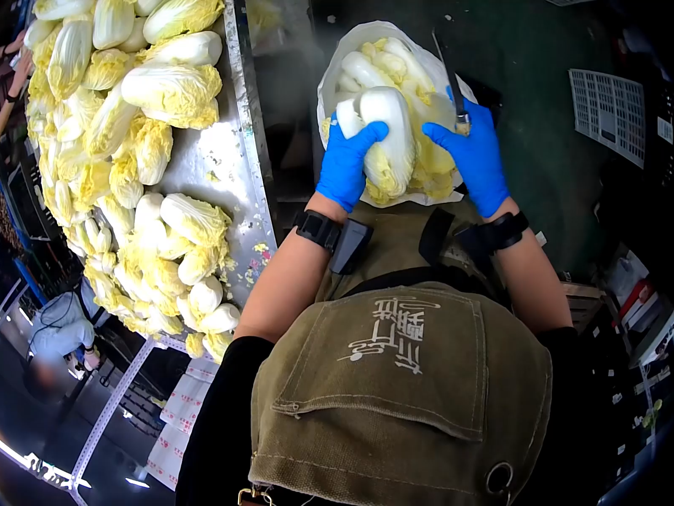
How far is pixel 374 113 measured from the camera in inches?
10.81

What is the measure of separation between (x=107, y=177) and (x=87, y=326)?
2.854ft

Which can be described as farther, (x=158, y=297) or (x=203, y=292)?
(x=158, y=297)

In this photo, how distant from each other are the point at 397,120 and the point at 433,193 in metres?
0.288

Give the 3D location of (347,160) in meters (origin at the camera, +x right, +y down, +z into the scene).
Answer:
(0.014, -0.112, 0.300)

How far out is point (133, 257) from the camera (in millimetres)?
478

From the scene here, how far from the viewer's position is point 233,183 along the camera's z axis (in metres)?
0.426

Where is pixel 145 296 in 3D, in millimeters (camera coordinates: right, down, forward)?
(-585, 136, 626)

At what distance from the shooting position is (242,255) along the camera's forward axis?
522 millimetres

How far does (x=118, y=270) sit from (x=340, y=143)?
0.769 m

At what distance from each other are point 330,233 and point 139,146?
36.8 cm

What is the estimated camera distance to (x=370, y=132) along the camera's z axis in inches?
11.06

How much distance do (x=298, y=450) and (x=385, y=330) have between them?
0.101m

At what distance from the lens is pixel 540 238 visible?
1.143 m

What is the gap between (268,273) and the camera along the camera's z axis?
0.323 metres

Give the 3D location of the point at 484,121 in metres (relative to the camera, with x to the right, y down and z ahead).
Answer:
(0.193, -0.166, 0.261)

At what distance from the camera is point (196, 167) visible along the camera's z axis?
1.368 ft

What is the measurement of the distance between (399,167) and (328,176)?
0.093 m

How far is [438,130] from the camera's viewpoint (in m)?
0.270
